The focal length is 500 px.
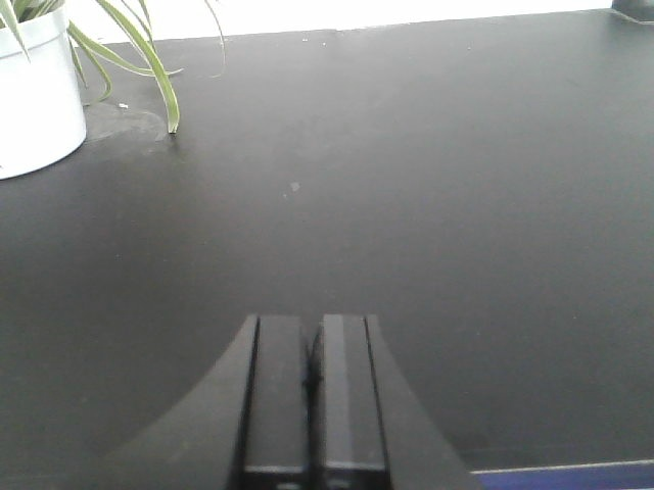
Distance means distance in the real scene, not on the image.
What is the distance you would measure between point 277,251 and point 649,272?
240 millimetres

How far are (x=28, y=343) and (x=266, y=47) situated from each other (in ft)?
1.962

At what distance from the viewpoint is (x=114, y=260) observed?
362mm

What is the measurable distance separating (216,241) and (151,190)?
0.337 feet

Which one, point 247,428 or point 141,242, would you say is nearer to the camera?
point 247,428

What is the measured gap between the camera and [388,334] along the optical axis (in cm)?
28.7

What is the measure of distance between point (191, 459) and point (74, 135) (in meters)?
0.485

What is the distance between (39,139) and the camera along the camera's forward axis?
1.498 feet

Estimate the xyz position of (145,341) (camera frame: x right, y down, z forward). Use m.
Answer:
(-0.099, 0.070, 0.295)

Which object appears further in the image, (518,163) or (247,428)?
(518,163)

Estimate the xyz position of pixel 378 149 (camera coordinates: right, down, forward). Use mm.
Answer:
(60, -69, 476)

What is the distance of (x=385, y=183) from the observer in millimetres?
426

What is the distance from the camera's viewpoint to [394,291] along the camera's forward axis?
318 millimetres

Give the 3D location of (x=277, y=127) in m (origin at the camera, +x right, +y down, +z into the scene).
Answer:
(-0.040, -0.101, 0.533)

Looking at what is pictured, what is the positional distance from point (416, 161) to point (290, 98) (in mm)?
208

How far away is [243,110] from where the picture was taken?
57.6 centimetres

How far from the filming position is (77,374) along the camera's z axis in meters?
0.278

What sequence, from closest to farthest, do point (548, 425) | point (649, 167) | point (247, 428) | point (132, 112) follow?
point (247, 428) → point (548, 425) → point (649, 167) → point (132, 112)

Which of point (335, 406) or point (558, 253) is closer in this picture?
point (335, 406)

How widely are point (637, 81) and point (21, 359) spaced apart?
25.31 inches

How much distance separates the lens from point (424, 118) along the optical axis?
525 millimetres

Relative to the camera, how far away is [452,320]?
294mm

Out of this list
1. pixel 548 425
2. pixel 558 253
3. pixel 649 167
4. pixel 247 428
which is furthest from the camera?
pixel 649 167
